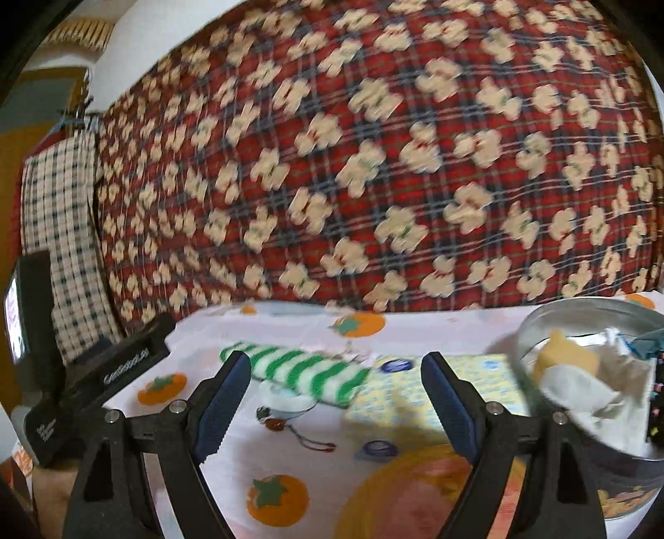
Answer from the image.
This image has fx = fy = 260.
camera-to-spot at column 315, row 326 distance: 44.2 cm
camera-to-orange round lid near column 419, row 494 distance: 9.3 cm
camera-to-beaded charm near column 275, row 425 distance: 22.3 cm
